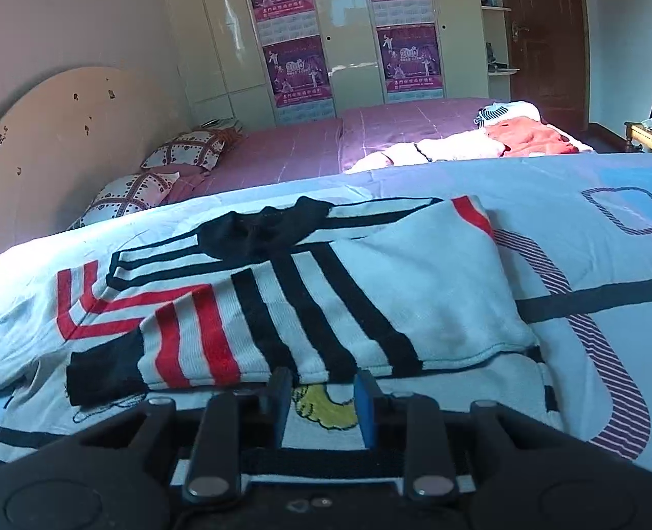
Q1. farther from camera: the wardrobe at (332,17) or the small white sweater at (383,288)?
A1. It's the wardrobe.

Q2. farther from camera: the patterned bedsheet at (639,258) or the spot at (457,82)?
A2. It's the spot at (457,82).

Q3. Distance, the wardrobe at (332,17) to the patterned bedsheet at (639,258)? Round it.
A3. That's roughly 242 cm.

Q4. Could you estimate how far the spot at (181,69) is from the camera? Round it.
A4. It's roughly 226 cm from the lens.

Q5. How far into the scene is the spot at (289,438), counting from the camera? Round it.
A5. Depth: 20 cm.

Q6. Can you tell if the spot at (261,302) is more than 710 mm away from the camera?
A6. no

